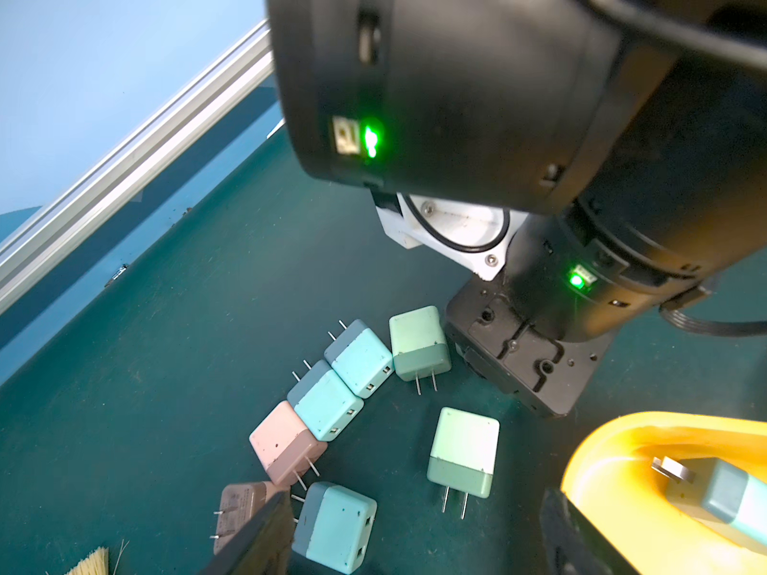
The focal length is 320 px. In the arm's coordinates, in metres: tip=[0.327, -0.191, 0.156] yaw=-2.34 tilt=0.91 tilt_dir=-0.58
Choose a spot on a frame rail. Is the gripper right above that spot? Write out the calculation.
Frame rail: at (110, 183)
Going straight down, the gripper lands at: (462, 472)
Offset right in the picture ≈ -0.333 m
Offset up in the picture ≈ 0.247 m
Picture right, in the arm's axes = (cos(yaw), sin(yaw)) = (cos(-2.34), sin(-2.34)) = (-0.696, -0.718)
Picture up, in the arm's axes = (-sin(yaw), cos(yaw)) = (0.718, -0.696)
Move = offset right × picture right + offset up × picture up = -0.333 × (-0.696, -0.718) + 0.247 × (0.718, -0.696) = (0.409, 0.067) m
Target = tip + move = (0.327, -0.191) + (0.409, 0.067) = (0.736, -0.124) m
Distance to move = √(0.409² + 0.067²) = 0.414 m
Lined up (within 0.02 m)? 0.414 ≥ 0.02, so no
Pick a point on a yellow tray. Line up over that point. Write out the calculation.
Yellow tray: at (623, 502)
Going straight down, the gripper lands at: (462, 472)
Offset right in the picture ≈ 0.092 m
Offset up in the picture ≈ -0.015 m
Picture right, in the arm's axes = (cos(yaw), sin(yaw)) = (cos(-2.34), sin(-2.34)) = (-0.696, -0.718)
Picture up, in the arm's axes = (-sin(yaw), cos(yaw)) = (0.718, -0.696)
Move = offset right × picture right + offset up × picture up = 0.092 × (-0.696, -0.718) + (-0.015) × (0.718, -0.696) = (-0.075, -0.056) m
Target = tip + move = (0.327, -0.191) + (-0.075, -0.056) = (0.252, -0.247) m
Distance to move = √((-0.075)² + (-0.056)²) = 0.094 m
Lined up before the move (within 0.02 m)? 0.094 ≥ 0.02, so no
